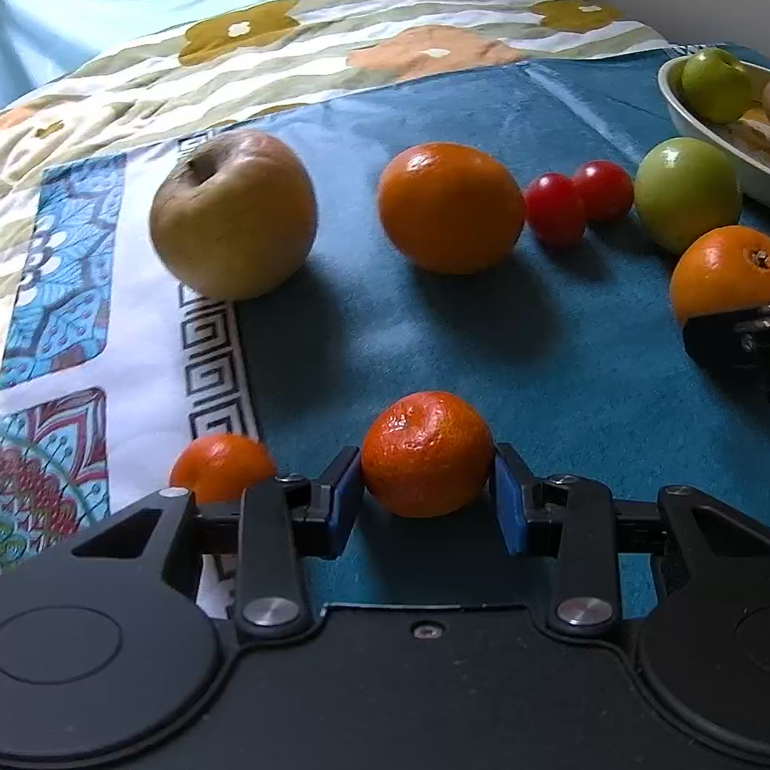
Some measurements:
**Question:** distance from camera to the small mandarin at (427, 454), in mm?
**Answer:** The small mandarin at (427, 454) sits about 135 mm away.

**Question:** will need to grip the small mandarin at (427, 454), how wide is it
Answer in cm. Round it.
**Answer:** I'd say 4 cm.

